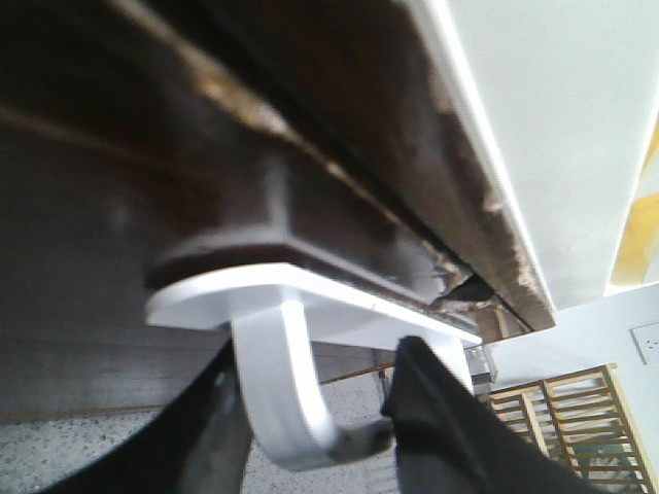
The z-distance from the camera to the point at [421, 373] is 9.4 cm.
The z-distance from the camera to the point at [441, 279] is 13.1 cm.
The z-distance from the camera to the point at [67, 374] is 13.9 cm.
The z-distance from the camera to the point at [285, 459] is 9.4 cm.
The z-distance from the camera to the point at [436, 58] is 5.1 cm.
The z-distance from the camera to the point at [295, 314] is 9.8 cm.
